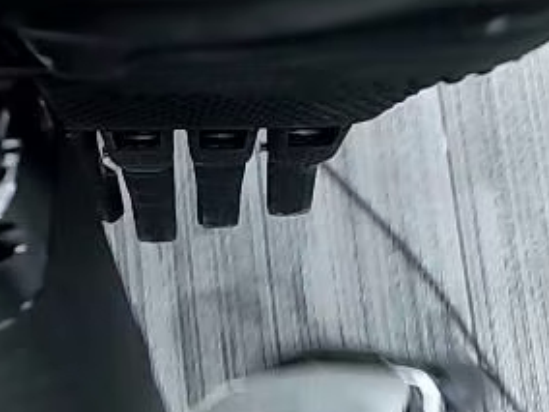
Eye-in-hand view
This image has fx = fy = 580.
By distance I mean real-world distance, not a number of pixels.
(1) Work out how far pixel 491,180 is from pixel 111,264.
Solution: The Euclidean distance from pixel 491,180 to pixel 111,264 measures 543 mm.
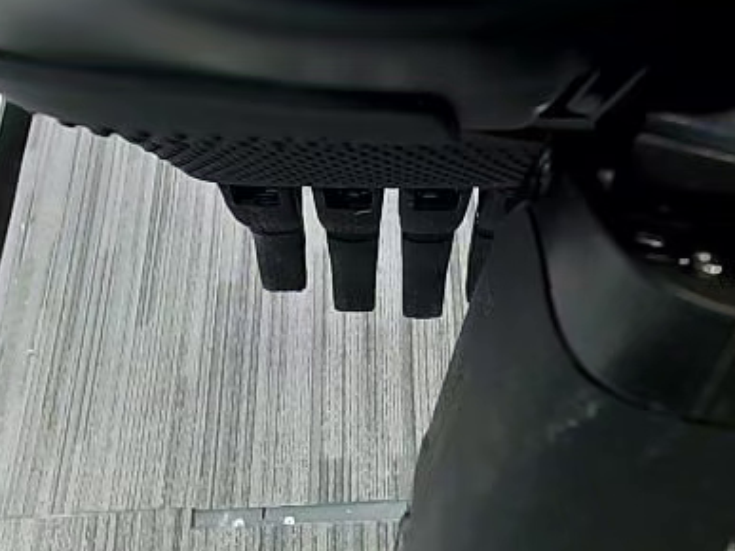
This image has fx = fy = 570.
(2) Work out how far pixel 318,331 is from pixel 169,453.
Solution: The Euclidean distance from pixel 318,331 to pixel 169,453 measures 196 mm.
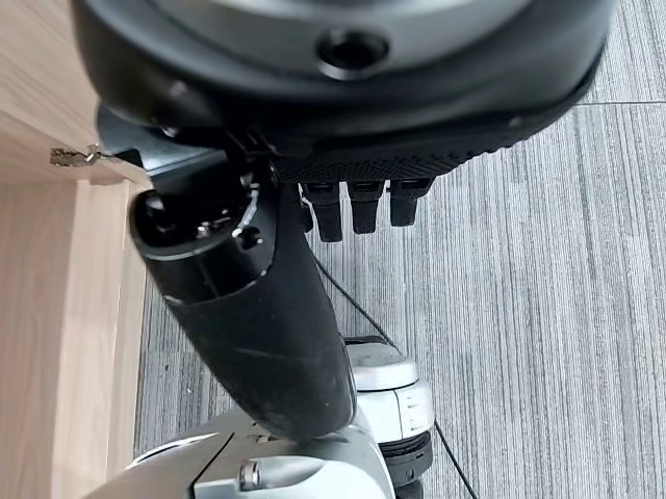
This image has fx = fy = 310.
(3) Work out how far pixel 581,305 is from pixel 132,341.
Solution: The Euclidean distance from pixel 581,305 to pixel 132,341 measures 791 mm.
